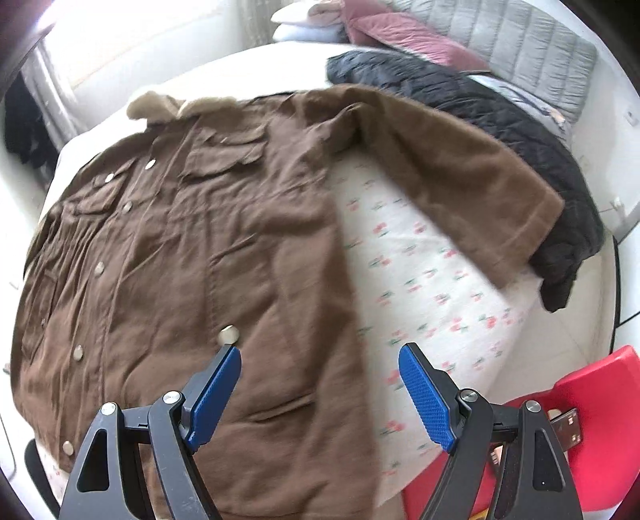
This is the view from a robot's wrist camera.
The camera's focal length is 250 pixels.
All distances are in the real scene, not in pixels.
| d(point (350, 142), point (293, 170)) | 10.4 cm |
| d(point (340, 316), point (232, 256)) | 11.6 cm |
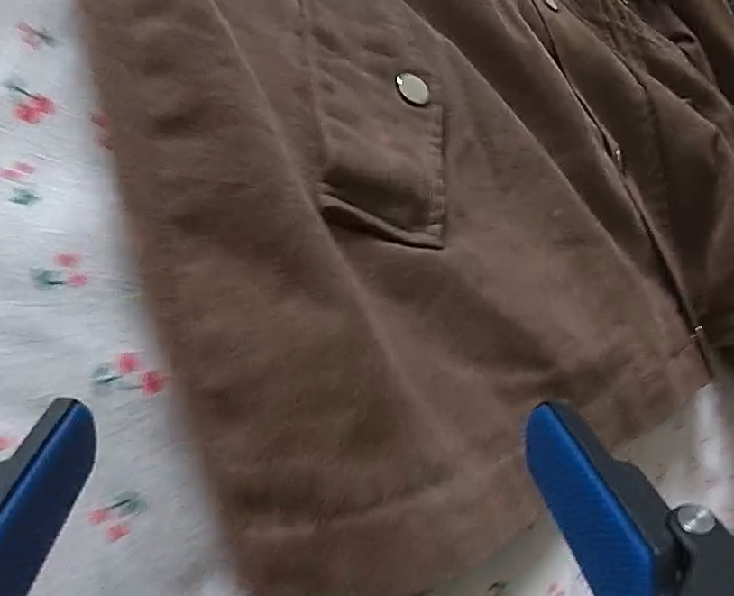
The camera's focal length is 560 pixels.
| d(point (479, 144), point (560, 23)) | 15.5 cm |
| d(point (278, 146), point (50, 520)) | 11.0 cm |
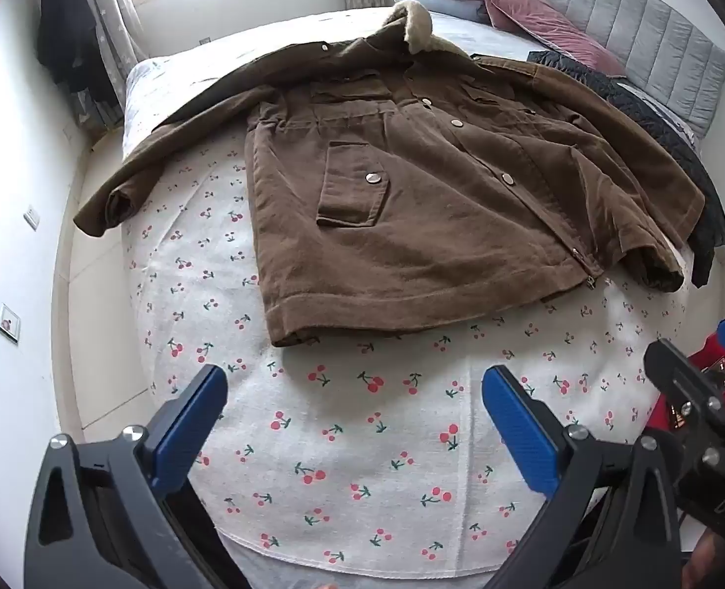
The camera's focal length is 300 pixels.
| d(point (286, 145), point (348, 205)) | 13.8 cm |
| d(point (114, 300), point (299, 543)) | 99.4 cm |
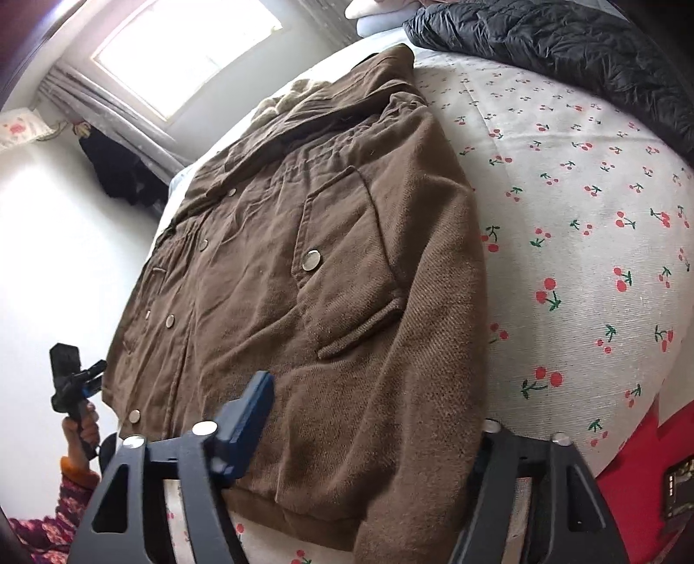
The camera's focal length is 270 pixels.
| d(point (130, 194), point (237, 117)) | 116.6 cm |
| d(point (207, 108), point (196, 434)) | 267.6 cm |
